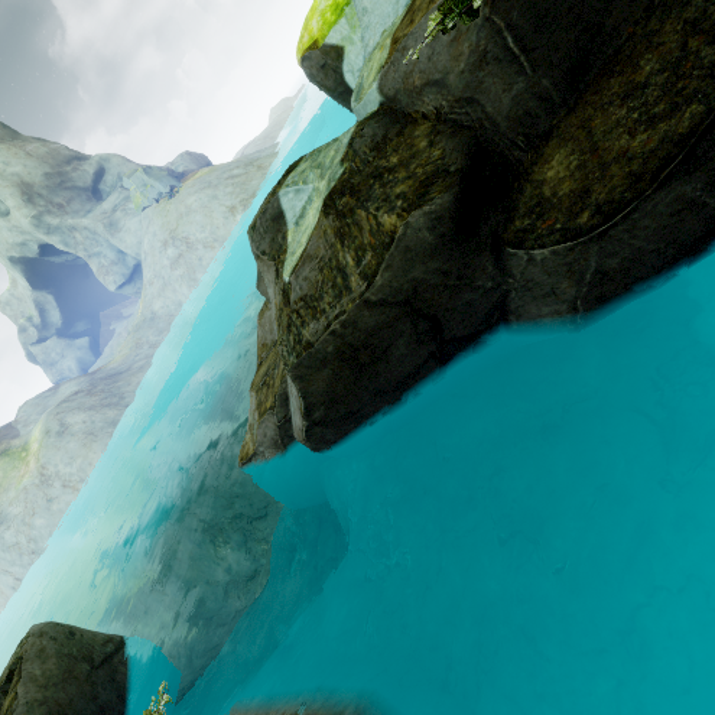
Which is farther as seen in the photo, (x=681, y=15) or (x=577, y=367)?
(x=577, y=367)

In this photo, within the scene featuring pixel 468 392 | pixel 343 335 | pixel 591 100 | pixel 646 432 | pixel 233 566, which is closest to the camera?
pixel 646 432

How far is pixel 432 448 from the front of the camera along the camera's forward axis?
16.1 ft

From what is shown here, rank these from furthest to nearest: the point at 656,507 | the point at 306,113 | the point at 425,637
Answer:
the point at 306,113, the point at 425,637, the point at 656,507

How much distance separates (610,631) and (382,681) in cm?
181

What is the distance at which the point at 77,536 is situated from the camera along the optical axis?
101ft

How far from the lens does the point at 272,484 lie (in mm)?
7713

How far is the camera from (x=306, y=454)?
22.2 ft

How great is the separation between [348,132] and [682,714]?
545 centimetres

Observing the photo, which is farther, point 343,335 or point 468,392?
point 468,392

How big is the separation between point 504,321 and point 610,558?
83.4 inches

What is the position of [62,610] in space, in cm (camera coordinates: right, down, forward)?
(-1873, 1617, 2945)

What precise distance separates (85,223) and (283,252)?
6019cm

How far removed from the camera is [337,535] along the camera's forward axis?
7734 millimetres

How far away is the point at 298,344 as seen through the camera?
15.4 ft

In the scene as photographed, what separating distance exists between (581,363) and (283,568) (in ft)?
25.1

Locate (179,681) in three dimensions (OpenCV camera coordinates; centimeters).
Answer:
(-791, 1450, 2034)

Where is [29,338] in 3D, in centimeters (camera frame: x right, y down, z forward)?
(-4618, -249, 6713)

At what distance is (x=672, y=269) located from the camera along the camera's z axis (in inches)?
122

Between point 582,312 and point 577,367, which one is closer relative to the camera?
point 582,312

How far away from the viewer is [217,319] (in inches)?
1499

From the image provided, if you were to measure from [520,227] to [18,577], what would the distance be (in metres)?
39.7

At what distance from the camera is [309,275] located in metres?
4.80
